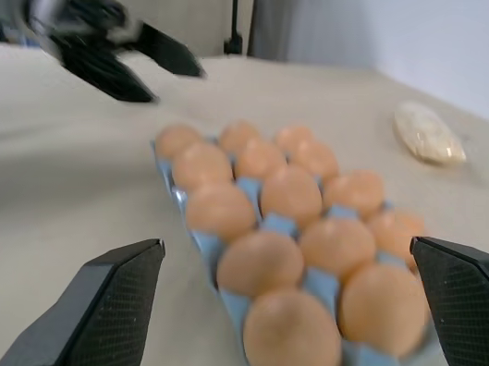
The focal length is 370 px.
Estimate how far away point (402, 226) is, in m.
0.23
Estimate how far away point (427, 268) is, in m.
0.10
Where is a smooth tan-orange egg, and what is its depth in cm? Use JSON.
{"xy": [262, 261], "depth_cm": 18.3}
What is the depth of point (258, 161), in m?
0.27
